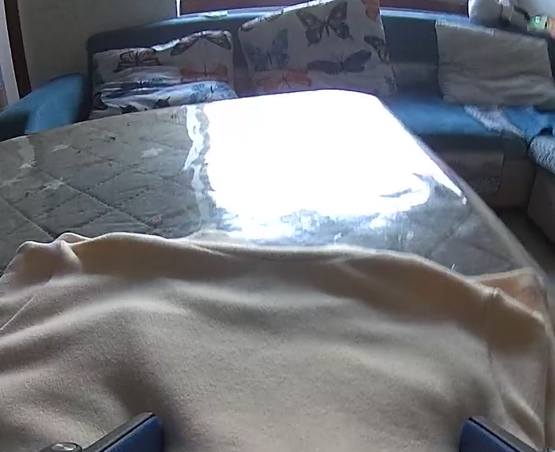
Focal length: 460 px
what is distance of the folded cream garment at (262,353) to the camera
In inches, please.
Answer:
6.7 inches.
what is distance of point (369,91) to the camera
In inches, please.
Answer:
72.9 inches.
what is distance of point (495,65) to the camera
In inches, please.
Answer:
73.0 inches.
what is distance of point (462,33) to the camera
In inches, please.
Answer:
73.6 inches.
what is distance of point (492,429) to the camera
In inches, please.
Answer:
4.3 inches.
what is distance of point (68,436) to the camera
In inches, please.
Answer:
5.3 inches.
